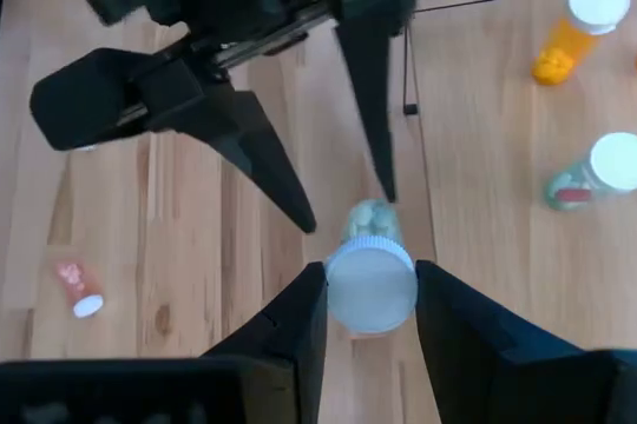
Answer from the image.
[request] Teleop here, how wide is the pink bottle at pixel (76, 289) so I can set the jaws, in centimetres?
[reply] The pink bottle at pixel (76, 289): about 3.6 cm.
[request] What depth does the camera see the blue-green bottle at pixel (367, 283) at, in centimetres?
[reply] About 10.1 cm.
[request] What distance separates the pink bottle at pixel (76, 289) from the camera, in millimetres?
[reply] Around 415 mm.
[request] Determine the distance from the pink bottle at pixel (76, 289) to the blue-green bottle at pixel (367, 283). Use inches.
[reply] Close to 17.1 in.
